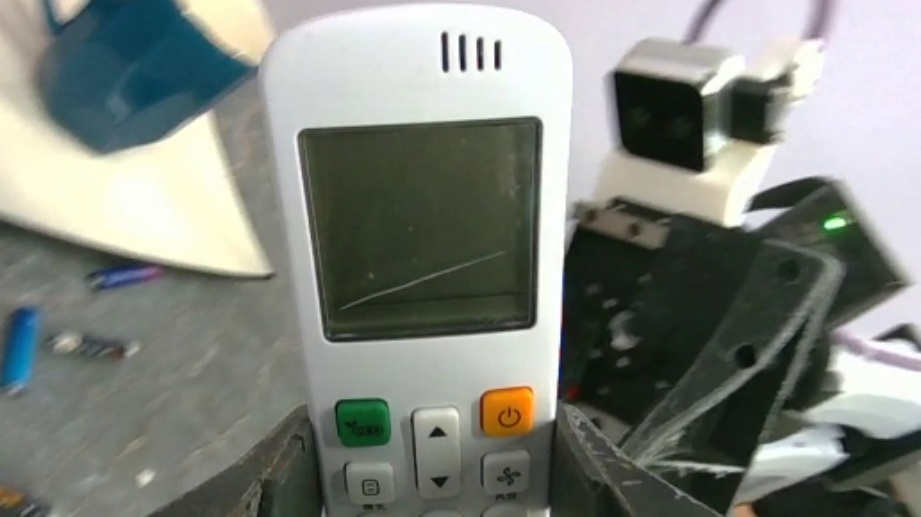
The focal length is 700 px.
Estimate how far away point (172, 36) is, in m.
0.337
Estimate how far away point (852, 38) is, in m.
0.639
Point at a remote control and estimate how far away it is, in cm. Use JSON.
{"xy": [420, 120], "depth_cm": 10.5}
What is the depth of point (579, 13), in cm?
67.4
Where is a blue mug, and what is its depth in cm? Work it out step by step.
Pixel: (170, 34)
Edge pixels: (50, 29), (265, 12)
Size in pixels = √((265 - 50)² + (29 - 12)²) = 216 px
True size ≈ 11.3 cm
Distance = focal length × true size / size in pixels = 700 × 11.3 / 216 = 36.6 cm
